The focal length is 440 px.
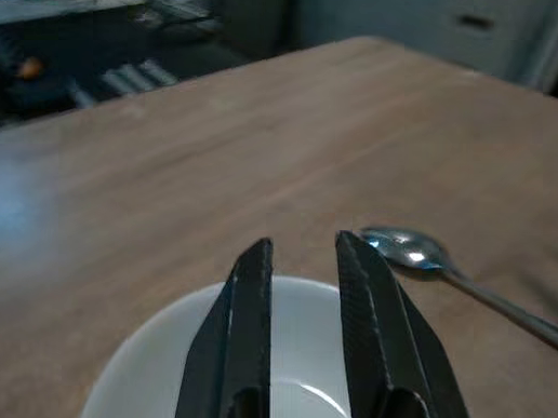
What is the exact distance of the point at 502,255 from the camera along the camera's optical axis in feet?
1.022

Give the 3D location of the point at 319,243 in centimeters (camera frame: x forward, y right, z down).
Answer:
(31.2, 2.9, 2.4)

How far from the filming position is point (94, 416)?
0.163m

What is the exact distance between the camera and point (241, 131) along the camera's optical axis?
440 mm

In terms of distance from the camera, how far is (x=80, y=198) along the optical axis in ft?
1.103

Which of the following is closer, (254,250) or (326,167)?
(254,250)

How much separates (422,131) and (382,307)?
421mm

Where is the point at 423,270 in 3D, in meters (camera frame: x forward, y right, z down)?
(0.296, 0.096, 0.041)

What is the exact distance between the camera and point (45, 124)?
0.422 metres

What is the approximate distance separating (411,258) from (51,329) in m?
0.224

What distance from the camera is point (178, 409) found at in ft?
0.232

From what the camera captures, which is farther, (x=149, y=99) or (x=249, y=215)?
(x=149, y=99)

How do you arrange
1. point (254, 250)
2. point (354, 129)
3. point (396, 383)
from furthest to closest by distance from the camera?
1. point (354, 129)
2. point (254, 250)
3. point (396, 383)

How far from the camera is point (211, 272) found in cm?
28.4

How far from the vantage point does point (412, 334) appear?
3.01 inches

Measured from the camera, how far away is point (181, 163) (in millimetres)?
385

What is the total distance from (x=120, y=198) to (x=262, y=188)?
0.367ft

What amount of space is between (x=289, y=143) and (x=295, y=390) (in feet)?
0.872

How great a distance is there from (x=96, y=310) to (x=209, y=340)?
203 millimetres

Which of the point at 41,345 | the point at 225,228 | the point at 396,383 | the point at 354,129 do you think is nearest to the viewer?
the point at 396,383

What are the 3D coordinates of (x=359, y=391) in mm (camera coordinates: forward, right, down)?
(78, 14, 32)

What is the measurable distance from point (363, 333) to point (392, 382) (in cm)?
1.4
